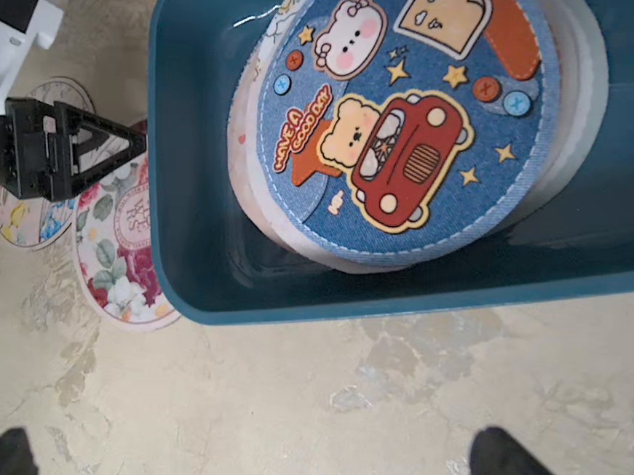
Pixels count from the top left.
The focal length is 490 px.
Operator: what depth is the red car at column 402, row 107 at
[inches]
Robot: 11.6 in
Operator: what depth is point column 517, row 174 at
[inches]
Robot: 10.7 in
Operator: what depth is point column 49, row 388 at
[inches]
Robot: 17.7 in
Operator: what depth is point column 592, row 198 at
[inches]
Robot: 11.4 in
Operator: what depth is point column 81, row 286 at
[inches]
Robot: 17.6 in
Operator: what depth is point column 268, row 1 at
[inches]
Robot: 15.0 in
